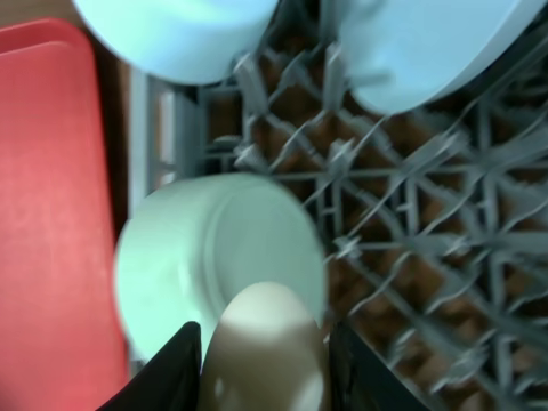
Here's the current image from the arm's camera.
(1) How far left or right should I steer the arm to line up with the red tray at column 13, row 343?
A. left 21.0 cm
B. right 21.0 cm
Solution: A
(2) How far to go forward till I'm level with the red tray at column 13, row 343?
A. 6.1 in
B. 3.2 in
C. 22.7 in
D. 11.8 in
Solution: A
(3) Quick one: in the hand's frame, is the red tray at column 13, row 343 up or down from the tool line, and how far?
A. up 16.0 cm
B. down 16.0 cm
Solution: B
